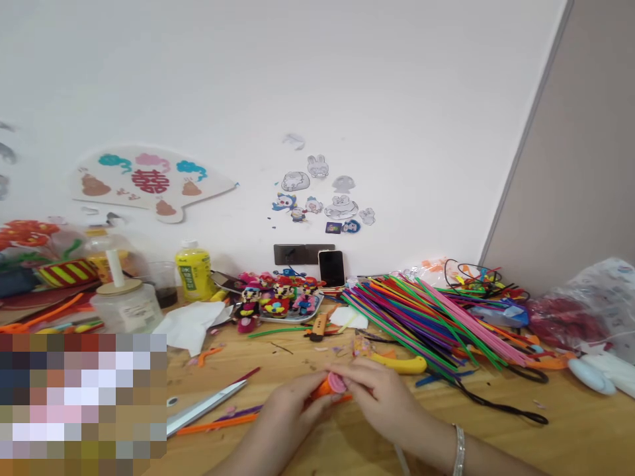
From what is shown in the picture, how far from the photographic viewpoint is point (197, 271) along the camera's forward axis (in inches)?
22.64

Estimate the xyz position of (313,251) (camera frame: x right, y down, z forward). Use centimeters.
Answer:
(-0.7, 5.3, 63.9)

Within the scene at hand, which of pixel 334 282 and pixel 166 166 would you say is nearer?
pixel 166 166

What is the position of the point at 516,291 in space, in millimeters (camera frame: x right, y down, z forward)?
(527, 192, 460)

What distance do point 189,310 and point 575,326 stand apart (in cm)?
79.6

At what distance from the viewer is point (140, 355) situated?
449mm

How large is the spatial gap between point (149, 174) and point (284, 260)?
0.398 metres

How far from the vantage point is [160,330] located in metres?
0.483

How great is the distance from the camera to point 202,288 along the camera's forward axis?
1.975ft

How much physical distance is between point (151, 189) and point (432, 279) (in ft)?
2.575

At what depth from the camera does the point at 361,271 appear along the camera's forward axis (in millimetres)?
1325

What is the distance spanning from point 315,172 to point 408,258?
3.733 feet

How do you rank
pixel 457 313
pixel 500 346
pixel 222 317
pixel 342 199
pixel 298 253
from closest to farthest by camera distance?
pixel 500 346
pixel 457 313
pixel 222 317
pixel 342 199
pixel 298 253

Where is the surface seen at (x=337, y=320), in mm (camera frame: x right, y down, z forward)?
(48, 243, 473)

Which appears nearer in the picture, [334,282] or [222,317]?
[222,317]

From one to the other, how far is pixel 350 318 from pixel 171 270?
45.3 cm

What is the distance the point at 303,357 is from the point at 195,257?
37.7 cm

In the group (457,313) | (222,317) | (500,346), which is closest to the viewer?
(500,346)

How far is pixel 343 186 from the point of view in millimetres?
563

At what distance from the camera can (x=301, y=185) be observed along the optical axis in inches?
22.28

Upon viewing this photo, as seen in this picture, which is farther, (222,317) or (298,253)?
(298,253)

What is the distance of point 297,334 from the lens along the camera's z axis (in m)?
0.452

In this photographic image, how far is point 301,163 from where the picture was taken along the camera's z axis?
546 mm
